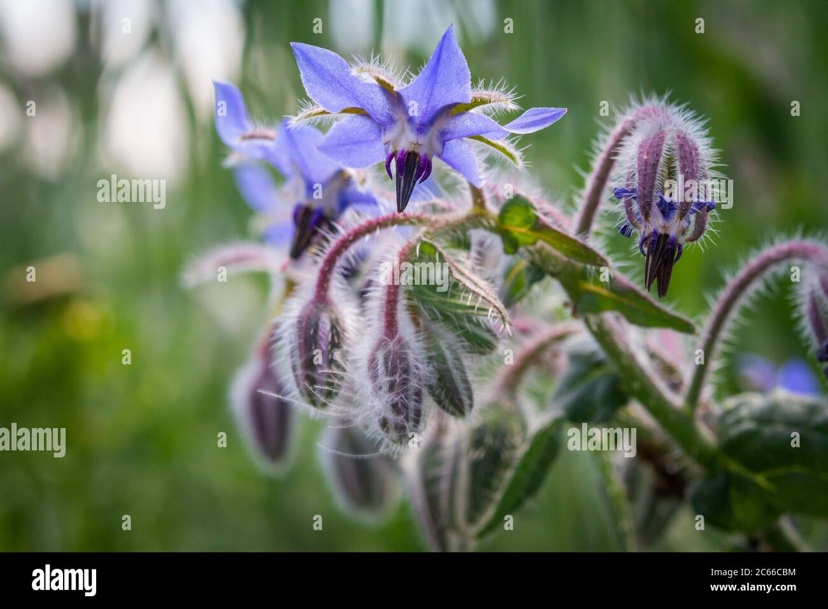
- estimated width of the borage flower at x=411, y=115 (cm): 2.4
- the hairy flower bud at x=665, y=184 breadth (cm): 0.9
